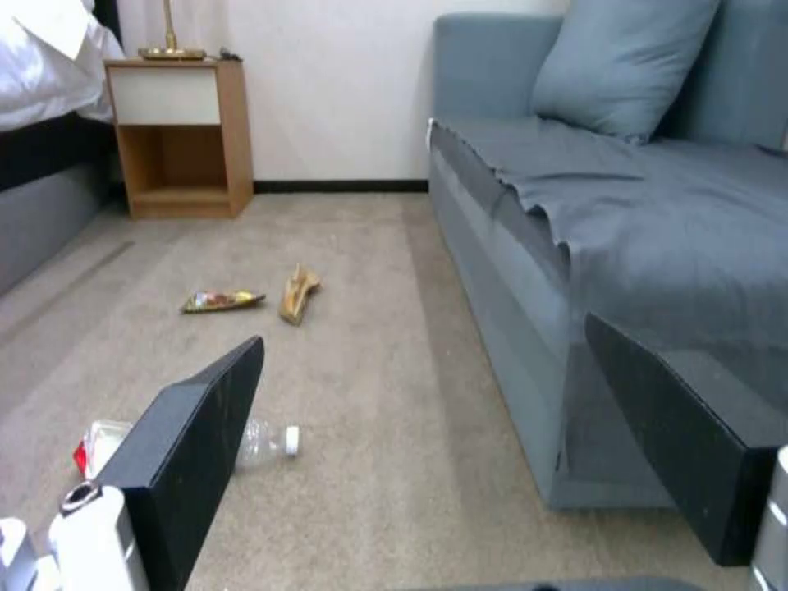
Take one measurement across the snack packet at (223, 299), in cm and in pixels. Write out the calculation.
Real span ≈ 20.0 cm
Edge pixels: (185, 303), (264, 296)
Span in the image = √((264 − 185)² + (303 − 296)²) = 79 px
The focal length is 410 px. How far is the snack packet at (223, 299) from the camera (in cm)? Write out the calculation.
Depth = focal length × real span / span in the image = 410 × 20.0 / 79 = 103.8 cm
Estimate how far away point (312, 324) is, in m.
0.978
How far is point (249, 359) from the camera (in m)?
0.115
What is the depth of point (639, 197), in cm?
58.8
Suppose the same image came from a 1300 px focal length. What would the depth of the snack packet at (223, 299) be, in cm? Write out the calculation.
Depth = focal length × real span / span in the image = 1300 × 20.0 / 79 = 329.1 cm
